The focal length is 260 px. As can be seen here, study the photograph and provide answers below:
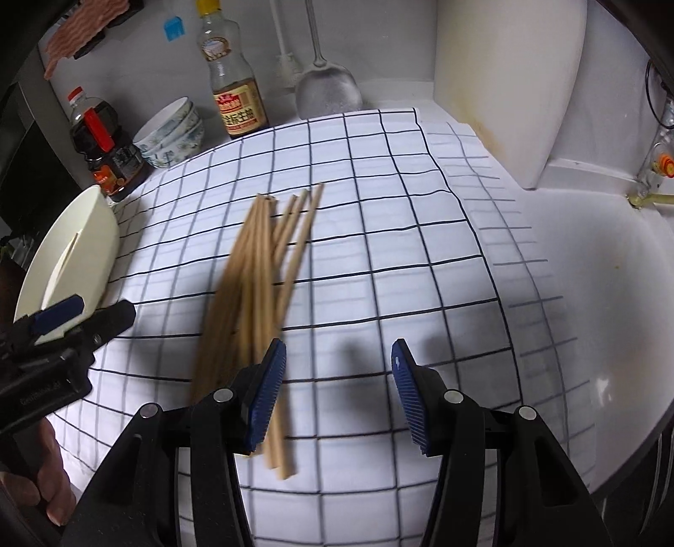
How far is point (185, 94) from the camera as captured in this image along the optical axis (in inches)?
11.85

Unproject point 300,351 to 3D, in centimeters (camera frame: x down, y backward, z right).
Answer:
(4.5, -17.6, -2.6)

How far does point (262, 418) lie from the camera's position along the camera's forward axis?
7.8 centimetres

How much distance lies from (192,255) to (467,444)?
0.882 feet

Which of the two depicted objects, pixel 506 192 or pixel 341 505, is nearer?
pixel 341 505

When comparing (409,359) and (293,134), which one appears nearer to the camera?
(409,359)

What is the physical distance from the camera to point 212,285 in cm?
21.3

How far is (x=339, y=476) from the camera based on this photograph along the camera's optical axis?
0.421ft

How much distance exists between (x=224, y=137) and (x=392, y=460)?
1.603 ft

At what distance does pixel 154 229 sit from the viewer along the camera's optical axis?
26.9 centimetres

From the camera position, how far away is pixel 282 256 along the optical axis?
21.7 centimetres

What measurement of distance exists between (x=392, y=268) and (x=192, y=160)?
330mm

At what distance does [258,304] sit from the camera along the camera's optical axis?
0.635 feet

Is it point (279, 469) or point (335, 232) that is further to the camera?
point (335, 232)

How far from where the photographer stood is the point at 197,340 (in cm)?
18.8

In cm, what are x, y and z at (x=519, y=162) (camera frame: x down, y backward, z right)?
(-14.4, -22.0, 20.9)

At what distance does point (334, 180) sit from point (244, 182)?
4.36 inches
